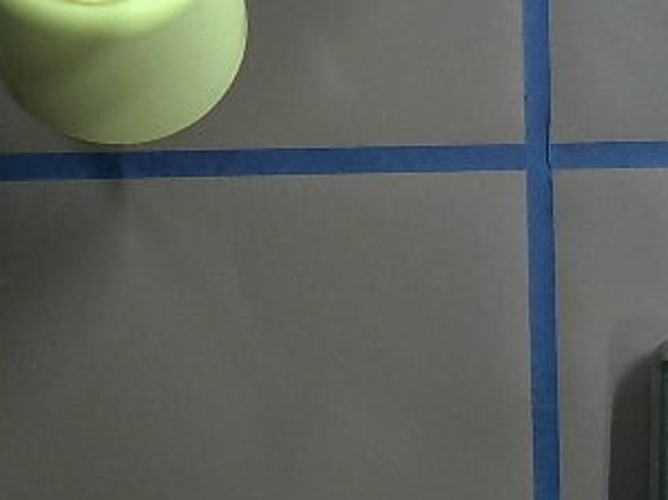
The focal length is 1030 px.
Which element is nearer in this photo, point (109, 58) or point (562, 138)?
point (109, 58)

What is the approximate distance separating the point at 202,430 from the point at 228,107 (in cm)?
11.9

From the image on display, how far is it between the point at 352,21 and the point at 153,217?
10.3cm

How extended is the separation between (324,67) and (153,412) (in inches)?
5.54

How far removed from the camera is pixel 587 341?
37.0 cm

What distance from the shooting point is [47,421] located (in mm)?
390

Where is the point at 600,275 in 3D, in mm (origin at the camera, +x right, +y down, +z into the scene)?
(98, 9, 370)

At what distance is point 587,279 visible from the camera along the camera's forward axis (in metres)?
0.37

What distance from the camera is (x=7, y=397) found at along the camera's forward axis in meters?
0.39

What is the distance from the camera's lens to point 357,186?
38.1cm

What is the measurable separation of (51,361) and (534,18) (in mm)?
216

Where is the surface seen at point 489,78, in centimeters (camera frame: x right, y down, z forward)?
(5.7, -6.3, 37.7)

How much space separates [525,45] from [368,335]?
0.12 metres

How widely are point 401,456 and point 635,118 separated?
0.15 metres

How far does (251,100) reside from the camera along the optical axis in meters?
0.39

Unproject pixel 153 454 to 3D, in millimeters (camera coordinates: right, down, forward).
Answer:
(-65, 75, 385)

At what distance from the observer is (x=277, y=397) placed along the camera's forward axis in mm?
381

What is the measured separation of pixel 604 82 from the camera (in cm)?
37.2

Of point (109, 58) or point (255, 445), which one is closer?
point (109, 58)

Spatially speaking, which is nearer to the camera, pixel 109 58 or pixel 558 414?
pixel 109 58

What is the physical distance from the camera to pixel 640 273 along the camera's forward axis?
36.9 cm
